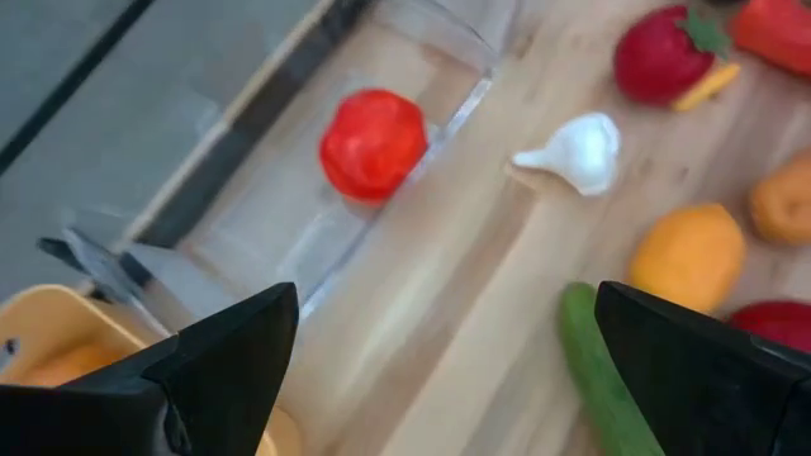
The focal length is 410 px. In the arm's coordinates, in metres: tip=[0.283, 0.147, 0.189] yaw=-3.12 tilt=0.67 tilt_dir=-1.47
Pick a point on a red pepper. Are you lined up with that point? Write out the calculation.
Red pepper: pixel (773, 20)
Where the gripper would land if lowered vertically: (442, 345)
Gap right in the picture ≈ 0.255 m
Gap up in the picture ≈ 0.232 m
Picture right, in the arm's axes = (cos(yaw), sin(yaw)) = (cos(-3.12), sin(-3.12)) = (-1.000, -0.022)
Picture up, in the arm's axes = (-sin(yaw), cos(yaw)) = (0.022, -1.000)
Move = gap right × picture right + gap up × picture up = 0.255 × (-1.000, -0.022) + 0.232 × (0.022, -1.000) = (-0.250, -0.238) m
Goal = tip + move = (0.283, 0.147) + (-0.250, -0.238) = (0.033, -0.091) m
Distance to move = √((-0.250)² + (-0.238)²) = 0.345 m
Lined up (within 0.02 m)? 0.345 ≥ 0.02, so no
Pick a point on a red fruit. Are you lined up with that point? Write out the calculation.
Red fruit: pixel (776, 321)
Where the gripper would land if lowered vertically: (442, 345)
Gap right in the picture ≈ 0.193 m
Gap up in the picture ≈ 0.009 m
Picture right, in the arm's axes = (cos(yaw), sin(yaw)) = (cos(-3.12), sin(-3.12)) = (-1.000, -0.022)
Picture up, in the arm's axes = (-sin(yaw), cos(yaw)) = (0.022, -1.000)
Move = gap right × picture right + gap up × picture up = 0.193 × (-1.000, -0.022) + 0.009 × (0.022, -1.000) = (-0.193, -0.013) m
Goal = tip + move = (0.283, 0.147) + (-0.193, -0.013) = (0.090, 0.134) m
Distance to move = √((-0.193)² + (-0.013)²) = 0.193 m
Lined up (within 0.02 m)? 0.193 ≥ 0.02, so no
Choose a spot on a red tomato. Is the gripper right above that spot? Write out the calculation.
Red tomato: pixel (373, 141)
Where the gripper would land if lowered vertically: (442, 345)
Gap right in the picture ≈ -0.043 m
Gap up in the picture ≈ 0.127 m
Picture right, in the arm's axes = (cos(yaw), sin(yaw)) = (cos(-3.12), sin(-3.12)) = (-1.000, -0.022)
Picture up, in the arm's axes = (-sin(yaw), cos(yaw)) = (0.022, -1.000)
Move = gap right × picture right + gap up × picture up = -0.043 × (-1.000, -0.022) + 0.127 × (0.022, -1.000) = (0.046, -0.126) m
Goal = tip + move = (0.283, 0.147) + (0.046, -0.126) = (0.329, 0.021) m
Distance to move = √(0.046² + (-0.126)²) = 0.134 m
Lined up (within 0.02 m)? 0.134 ≥ 0.02, so no
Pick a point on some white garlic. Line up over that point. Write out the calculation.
White garlic: pixel (578, 153)
Where the gripper would land if lowered vertically: (442, 345)
Gap right in the picture ≈ 0.095 m
Gap up in the picture ≈ 0.121 m
Picture right, in the arm's axes = (cos(yaw), sin(yaw)) = (cos(-3.12), sin(-3.12)) = (-1.000, -0.022)
Picture up, in the arm's axes = (-sin(yaw), cos(yaw)) = (0.022, -1.000)
Move = gap right × picture right + gap up × picture up = 0.095 × (-1.000, -0.022) + 0.121 × (0.022, -1.000) = (-0.092, -0.123) m
Goal = tip + move = (0.283, 0.147) + (-0.092, -0.123) = (0.191, 0.024) m
Distance to move = √((-0.092)² + (-0.123)²) = 0.154 m
Lined up before the move (within 0.02 m)? 0.154 ≥ 0.02, so no
